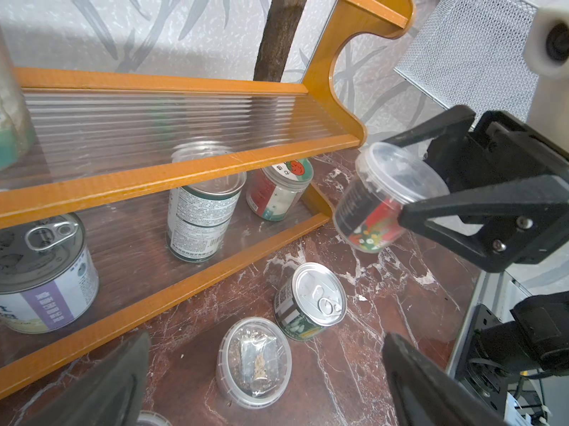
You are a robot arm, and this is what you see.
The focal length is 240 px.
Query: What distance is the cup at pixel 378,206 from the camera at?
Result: 17.8cm
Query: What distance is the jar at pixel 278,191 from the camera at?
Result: 35.1cm
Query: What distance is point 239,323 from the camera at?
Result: 23.0cm
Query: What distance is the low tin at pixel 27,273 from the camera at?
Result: 15.2cm
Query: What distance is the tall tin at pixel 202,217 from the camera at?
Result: 23.9cm
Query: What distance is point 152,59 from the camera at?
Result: 48.8cm
